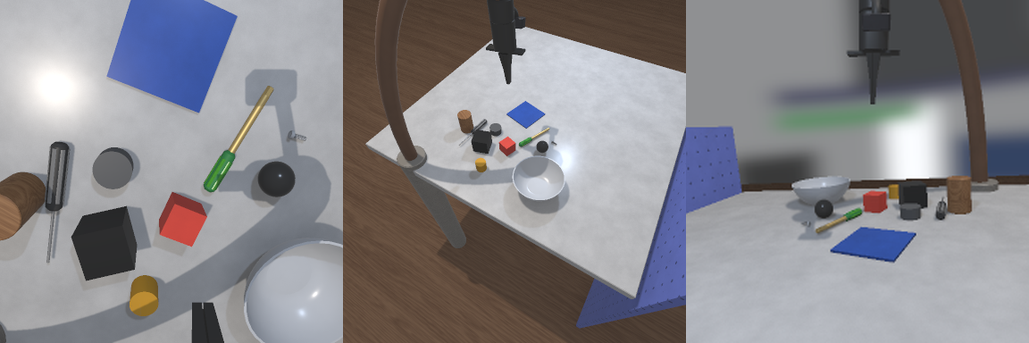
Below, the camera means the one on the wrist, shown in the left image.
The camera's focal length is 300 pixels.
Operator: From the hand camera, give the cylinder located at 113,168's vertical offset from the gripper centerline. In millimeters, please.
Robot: Looks like 13 mm up.
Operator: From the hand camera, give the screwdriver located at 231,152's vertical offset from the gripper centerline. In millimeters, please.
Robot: Looks like 26 mm up.
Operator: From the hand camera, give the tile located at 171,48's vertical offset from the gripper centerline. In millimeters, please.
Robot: Looks like 131 mm up.
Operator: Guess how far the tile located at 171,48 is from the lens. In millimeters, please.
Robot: Depth: 297 mm.
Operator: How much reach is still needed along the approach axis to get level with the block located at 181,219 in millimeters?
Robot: About 186 mm along the axis.
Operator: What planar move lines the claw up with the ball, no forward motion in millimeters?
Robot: 93 mm right and 1 mm up in the tool frame.
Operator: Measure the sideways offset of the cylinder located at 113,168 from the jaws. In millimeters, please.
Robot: 76 mm left or so.
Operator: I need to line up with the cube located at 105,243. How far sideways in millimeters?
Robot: That's 81 mm left.
